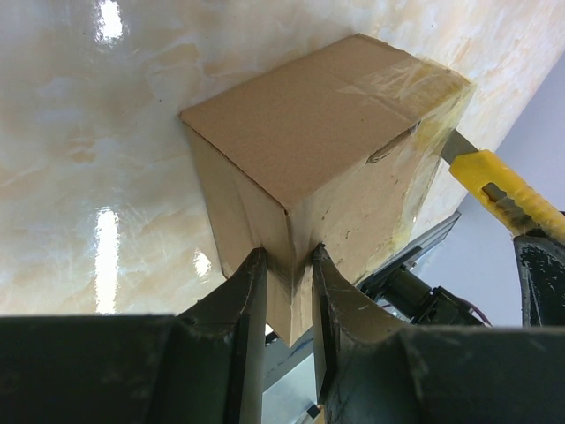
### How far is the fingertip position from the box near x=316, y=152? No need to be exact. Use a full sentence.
From the end effector fingertips to the box near x=316, y=152 it is 5cm.

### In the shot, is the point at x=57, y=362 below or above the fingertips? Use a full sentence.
The point at x=57, y=362 appears below the fingertips in the shot.

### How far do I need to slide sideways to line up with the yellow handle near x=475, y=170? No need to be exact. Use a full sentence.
The TCP must translate sideways to align with the yellow handle near x=475, y=170, by 8cm right.

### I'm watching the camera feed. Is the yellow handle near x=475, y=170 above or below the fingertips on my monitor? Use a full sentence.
The yellow handle near x=475, y=170 appears above the fingertips in the picture.

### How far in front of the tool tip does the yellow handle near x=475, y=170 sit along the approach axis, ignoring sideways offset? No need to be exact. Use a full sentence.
The yellow handle near x=475, y=170 lies ahead of the gripper tips, along the gripper axis, by 3cm.

